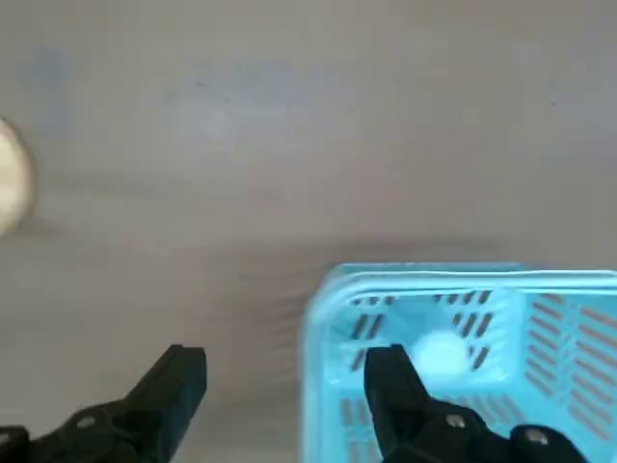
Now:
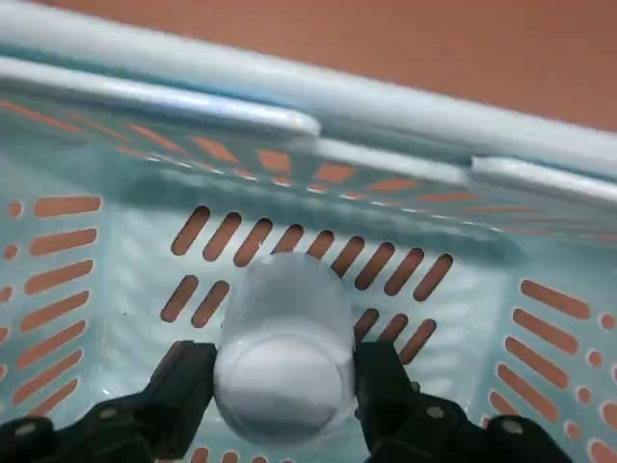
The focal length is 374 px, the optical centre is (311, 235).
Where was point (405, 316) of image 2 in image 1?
[475, 313]
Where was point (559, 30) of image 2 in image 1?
[530, 155]
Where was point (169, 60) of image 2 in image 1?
[437, 284]
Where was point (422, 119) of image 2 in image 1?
[497, 284]
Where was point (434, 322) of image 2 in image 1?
[491, 313]
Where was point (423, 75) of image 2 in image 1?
[465, 192]
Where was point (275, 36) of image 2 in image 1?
[388, 189]
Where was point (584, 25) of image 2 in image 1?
[542, 150]
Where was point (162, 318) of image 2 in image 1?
[352, 338]
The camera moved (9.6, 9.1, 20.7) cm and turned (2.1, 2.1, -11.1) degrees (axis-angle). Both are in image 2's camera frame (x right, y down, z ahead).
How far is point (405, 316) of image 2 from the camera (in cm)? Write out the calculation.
In image 1: (475, 313)
Lens distortion: small
Without the rotation = (475, 313) rotated by (-2.1, -2.1, 11.1) degrees = (441, 355)
Shift in y = 355 - 316 = 39 px
Pixels from centre = 355 - 235 = 120 px
Depth = (focal length * move down - pixels from centre * move ahead) / shift = (374 * 9.1 - 120 * 20.7) / 39 = (3403.4 - 2484) / 39 = 919.4 / 39 = 23.6 cm
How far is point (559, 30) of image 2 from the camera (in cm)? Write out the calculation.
In image 1: (530, 155)
Lens distortion: small
Without the rotation = (530, 155) rotated by (-2.1, -2.1, 11.1) degrees = (521, 212)
Shift in y = 212 - 30 = 182 px
Pixels from centre = 212 - 235 = -23 px
Depth = (focal length * move down - pixels from centre * move ahead) / shift = (374 * 9.1 - (-23) * 20.7) / 182 = (3403.4 - (-476.1)) / 182 = 3879.5 / 182 = 21.3 cm
